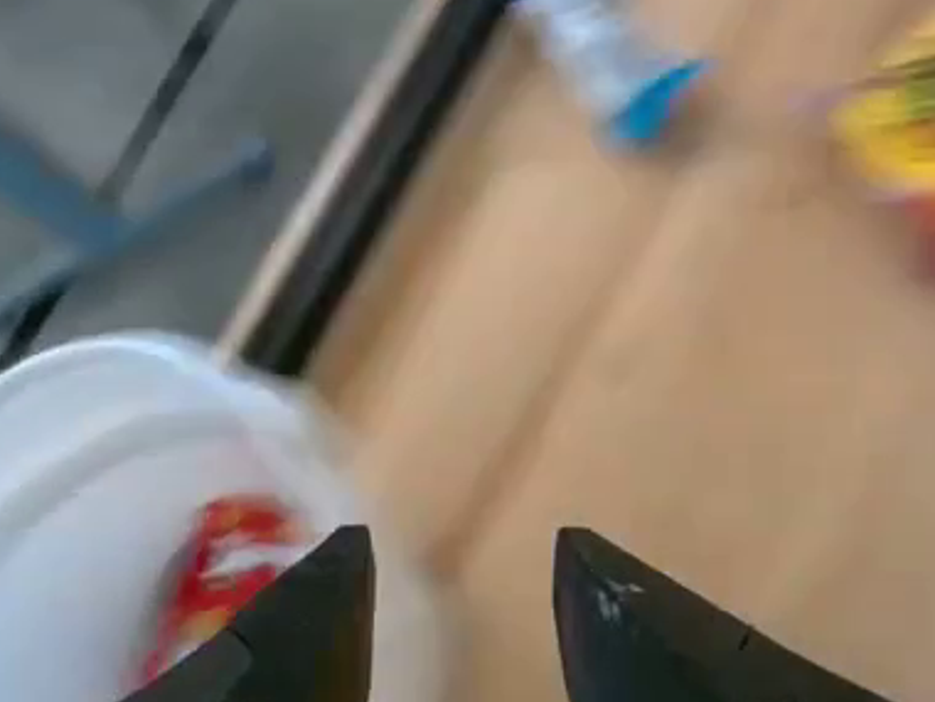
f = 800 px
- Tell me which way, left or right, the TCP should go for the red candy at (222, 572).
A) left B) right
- A)
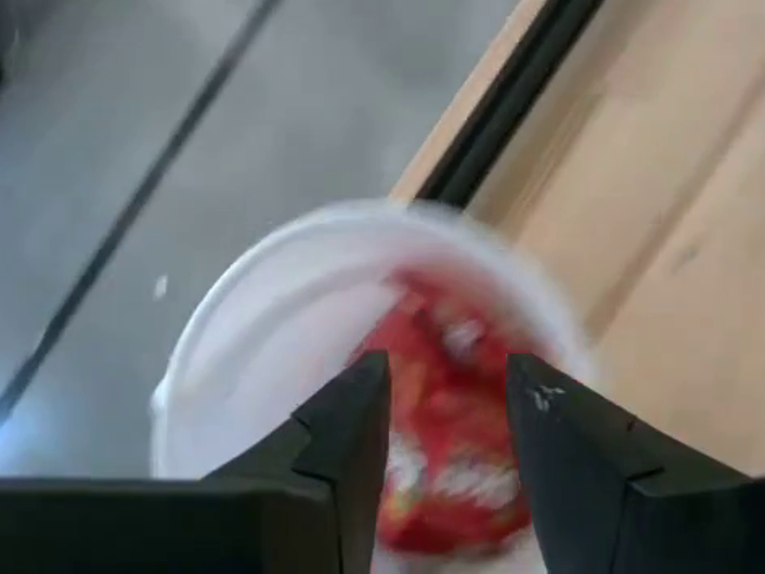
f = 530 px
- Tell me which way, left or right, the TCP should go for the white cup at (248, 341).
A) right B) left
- B)
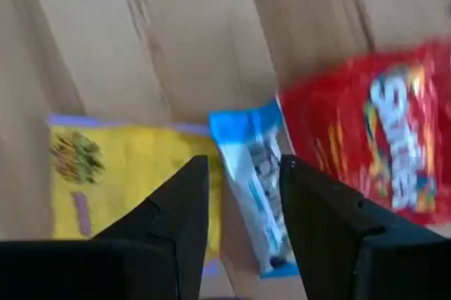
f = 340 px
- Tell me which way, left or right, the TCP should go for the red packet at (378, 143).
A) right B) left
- A)
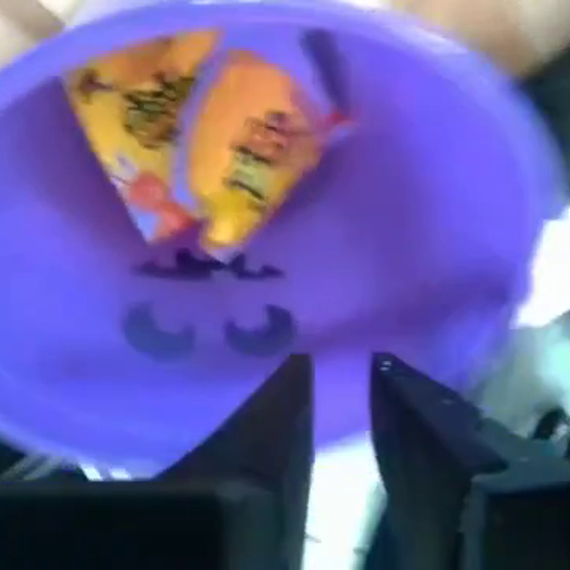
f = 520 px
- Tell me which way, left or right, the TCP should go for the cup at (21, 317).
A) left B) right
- A)
